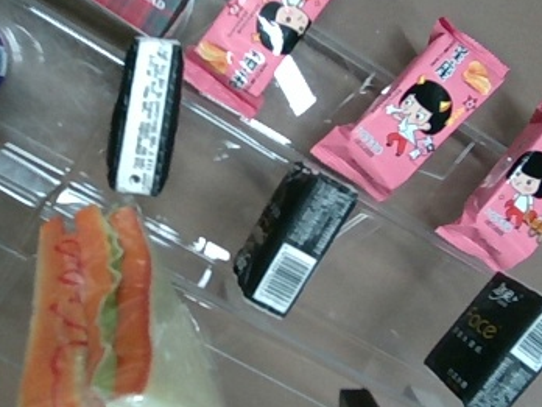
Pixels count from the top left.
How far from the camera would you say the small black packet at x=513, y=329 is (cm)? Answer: Roughly 31.7 cm from the viewpoint.
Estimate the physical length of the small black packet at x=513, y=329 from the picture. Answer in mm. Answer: I'd guess 69 mm.
